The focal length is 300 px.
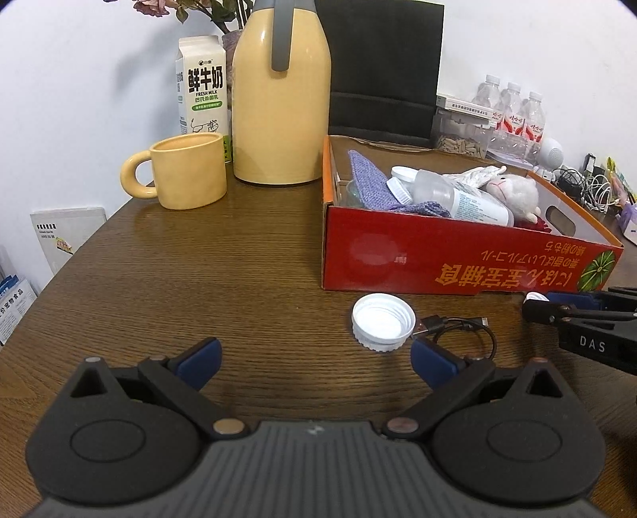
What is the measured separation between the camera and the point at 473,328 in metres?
0.19

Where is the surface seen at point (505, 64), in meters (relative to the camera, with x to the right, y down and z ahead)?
(0.425, -0.453, 0.448)

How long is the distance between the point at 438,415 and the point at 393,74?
0.51m

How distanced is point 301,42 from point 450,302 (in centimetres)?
33.4

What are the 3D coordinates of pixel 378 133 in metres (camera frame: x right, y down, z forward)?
(0.108, -0.231, 0.475)

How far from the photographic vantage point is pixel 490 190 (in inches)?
9.73

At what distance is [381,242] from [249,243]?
5.26 inches

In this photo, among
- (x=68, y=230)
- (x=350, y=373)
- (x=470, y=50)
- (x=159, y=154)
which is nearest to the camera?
(x=350, y=373)

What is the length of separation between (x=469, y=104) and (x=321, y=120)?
25.9 cm

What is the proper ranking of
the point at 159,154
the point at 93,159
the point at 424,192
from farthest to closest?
the point at 93,159, the point at 159,154, the point at 424,192

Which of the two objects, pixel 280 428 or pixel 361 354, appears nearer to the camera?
pixel 280 428

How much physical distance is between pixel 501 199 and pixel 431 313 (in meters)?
0.14

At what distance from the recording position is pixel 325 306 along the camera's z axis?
212 mm

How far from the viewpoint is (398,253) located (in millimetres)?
198

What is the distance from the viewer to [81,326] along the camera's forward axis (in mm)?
174

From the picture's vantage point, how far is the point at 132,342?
17.1cm

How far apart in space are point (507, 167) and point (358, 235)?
340 mm

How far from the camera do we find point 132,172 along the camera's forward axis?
310 mm

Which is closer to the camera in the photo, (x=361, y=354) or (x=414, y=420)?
(x=414, y=420)

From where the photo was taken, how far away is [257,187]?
1.269 feet

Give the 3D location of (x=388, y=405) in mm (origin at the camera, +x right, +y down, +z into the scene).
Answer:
(40, 77, 149)

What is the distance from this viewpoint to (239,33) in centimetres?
35.9

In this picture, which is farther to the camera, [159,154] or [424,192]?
[159,154]
